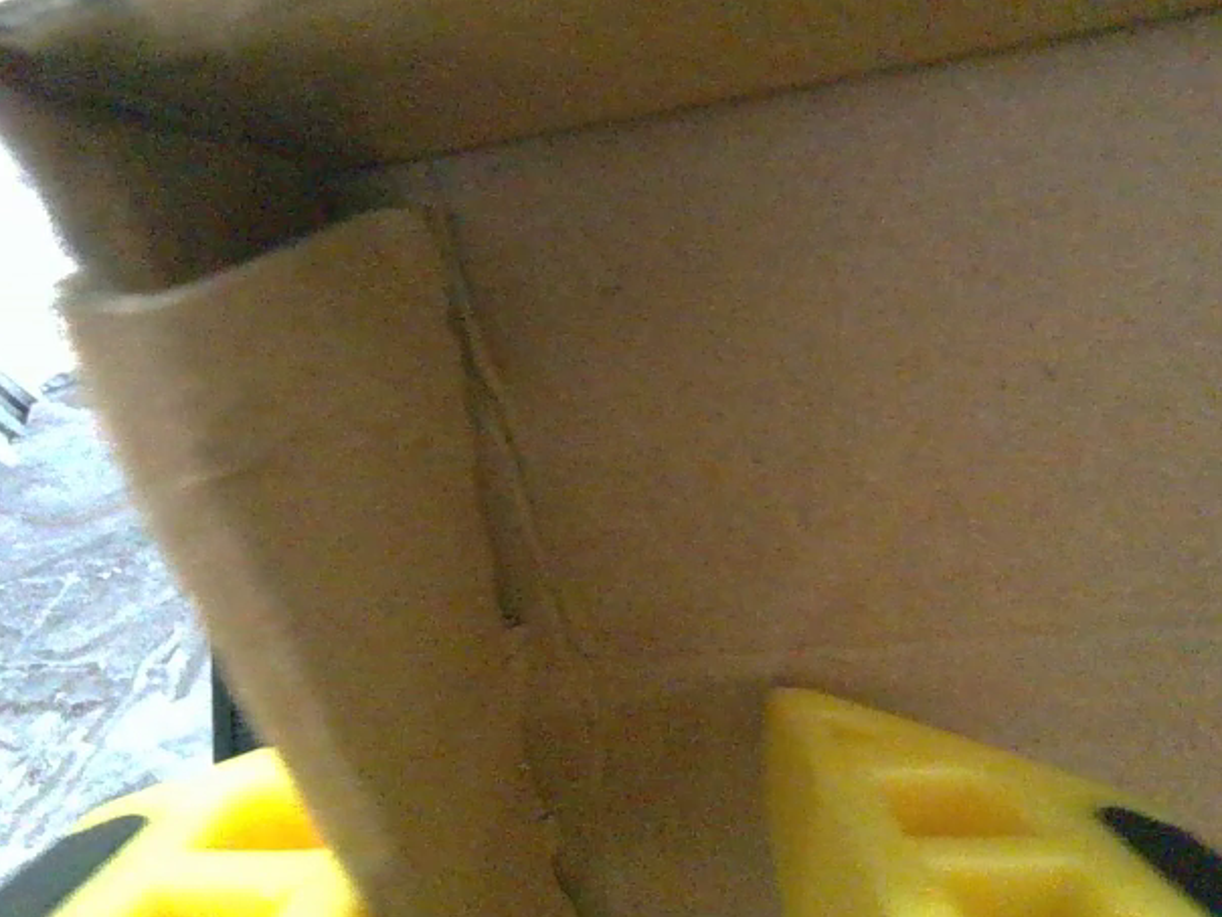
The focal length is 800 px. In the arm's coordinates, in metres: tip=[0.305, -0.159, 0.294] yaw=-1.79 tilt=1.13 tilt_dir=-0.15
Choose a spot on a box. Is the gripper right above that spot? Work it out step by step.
Box: pixel (605, 345)
Spot straight below the gripper: (617, 738)
Error right in the image: about 0.005 m
Error up in the image: about 0.028 m
Image right, in the arm's axes = (cos(yaw), sin(yaw)) = (cos(-1.79), sin(-1.79)) = (-0.217, -0.976)
Image up, in the arm's axes = (-sin(yaw), cos(yaw)) = (0.976, -0.217)
Move = error right * image right + error up * image up = 0.005 * (-0.217, -0.976) + 0.028 * (0.976, -0.217) = (0.026, -0.011) m
New position = tip + move = (0.305, -0.159) + (0.026, -0.011) = (0.331, -0.170) m
Length of the move = sqrt(0.026^2 + (-0.011)^2) = 0.028 m
Lined up (within 0.02 m)? 0.028 >= 0.02, so no
